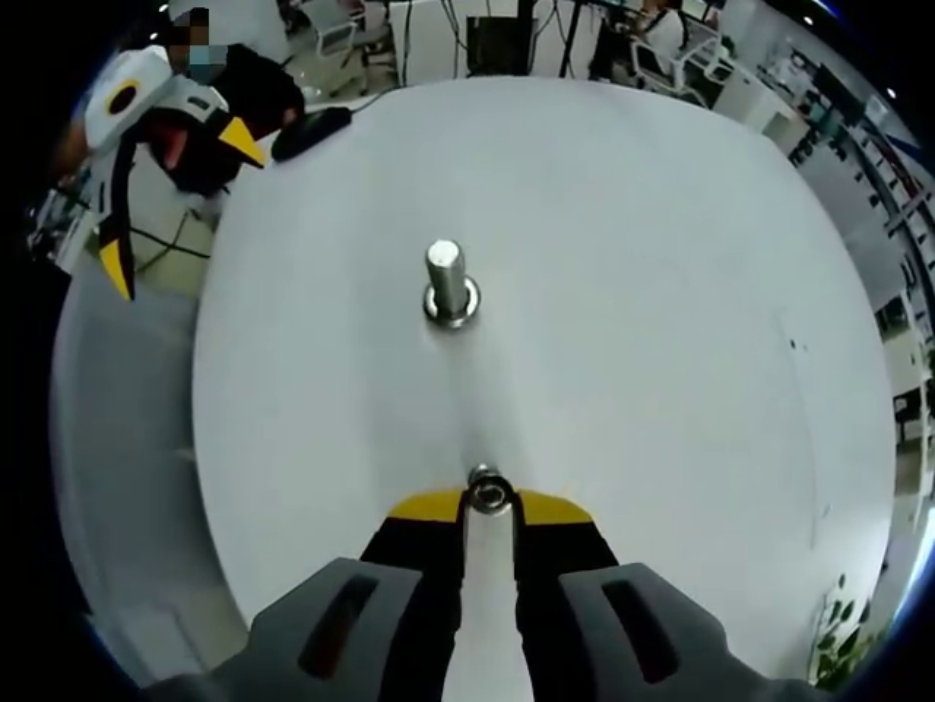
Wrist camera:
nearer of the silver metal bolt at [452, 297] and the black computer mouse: silver metal bolt
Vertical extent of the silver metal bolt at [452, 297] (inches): 2.6
